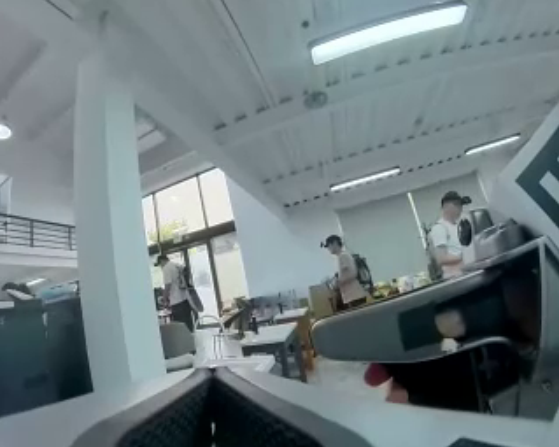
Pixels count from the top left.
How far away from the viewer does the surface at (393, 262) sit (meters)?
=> 5.679 meters.
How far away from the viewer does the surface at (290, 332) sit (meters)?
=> 2.310 meters.
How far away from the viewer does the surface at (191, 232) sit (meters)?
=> 5.973 meters.
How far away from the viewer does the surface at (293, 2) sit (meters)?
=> 1.474 meters.
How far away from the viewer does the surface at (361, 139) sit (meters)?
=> 3.824 meters.
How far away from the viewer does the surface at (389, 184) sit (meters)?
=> 5.753 meters.
